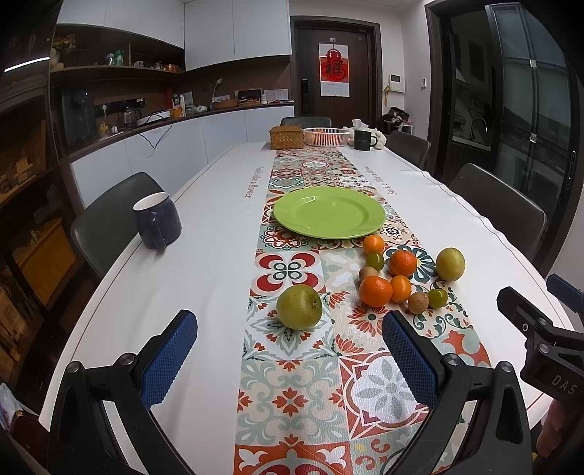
Looking at this photo, what's the depth of the green apple at x=299, y=307? Round it.
22 centimetres

For this image, determine the depth of the tabletop at x=204, y=234. Round it.
42 centimetres

Work out whether the patterned runner at x=292, y=395 or the navy mug at x=157, y=220 is the more distant one.
The navy mug

Need depth of pixel x=225, y=71 from the camera. Round it.
174 centimetres

Pixel x=472, y=275 and pixel x=183, y=107: which one is nearer to the camera?
Pixel x=472, y=275

If I'm looking through this camera, how far away is pixel x=326, y=411? Round it.
16 centimetres

Say which is more distant from the camera: pixel x=336, y=364 or pixel x=309, y=195.
Pixel x=309, y=195

the depth at pixel x=354, y=194? Round it.
49 centimetres

